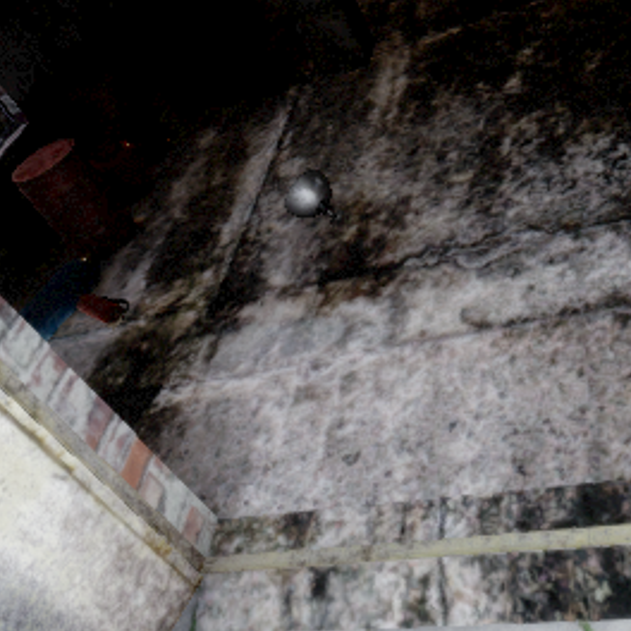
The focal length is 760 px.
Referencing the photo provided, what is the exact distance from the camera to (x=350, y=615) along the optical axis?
152 inches

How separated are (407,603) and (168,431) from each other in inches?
84.8

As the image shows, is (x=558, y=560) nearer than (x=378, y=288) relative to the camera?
Yes

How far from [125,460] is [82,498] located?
12.9 inches

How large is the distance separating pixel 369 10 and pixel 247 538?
6.87 m

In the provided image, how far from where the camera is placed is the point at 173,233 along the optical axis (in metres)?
7.20

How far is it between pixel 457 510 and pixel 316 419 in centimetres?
115

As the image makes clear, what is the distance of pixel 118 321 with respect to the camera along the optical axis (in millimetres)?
6366

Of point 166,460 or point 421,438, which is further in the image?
point 166,460

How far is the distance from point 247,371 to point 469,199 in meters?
2.01

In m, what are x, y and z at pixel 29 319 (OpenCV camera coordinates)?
(-2.34, -0.02, 6.66)

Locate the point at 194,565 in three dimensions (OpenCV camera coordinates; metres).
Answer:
(-0.61, 1.28, 4.30)

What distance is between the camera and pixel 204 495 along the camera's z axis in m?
4.73

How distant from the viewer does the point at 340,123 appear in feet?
23.8

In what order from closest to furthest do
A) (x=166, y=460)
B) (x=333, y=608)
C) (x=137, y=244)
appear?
(x=333, y=608)
(x=166, y=460)
(x=137, y=244)

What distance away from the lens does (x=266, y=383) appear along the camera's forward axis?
5153mm

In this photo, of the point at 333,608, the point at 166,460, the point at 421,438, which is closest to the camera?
the point at 333,608

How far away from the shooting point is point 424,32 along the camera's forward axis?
7.89m

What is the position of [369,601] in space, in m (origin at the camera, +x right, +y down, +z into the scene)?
(0.28, 1.33, 3.84)

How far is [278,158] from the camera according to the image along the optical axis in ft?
24.0

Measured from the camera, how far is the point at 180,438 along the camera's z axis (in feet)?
17.0

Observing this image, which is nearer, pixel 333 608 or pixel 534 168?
pixel 333 608

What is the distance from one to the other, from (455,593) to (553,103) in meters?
3.92
